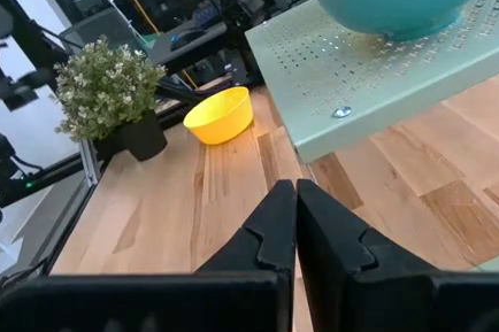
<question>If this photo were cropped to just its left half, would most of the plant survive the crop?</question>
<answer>yes</answer>
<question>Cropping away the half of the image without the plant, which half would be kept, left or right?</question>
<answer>left</answer>
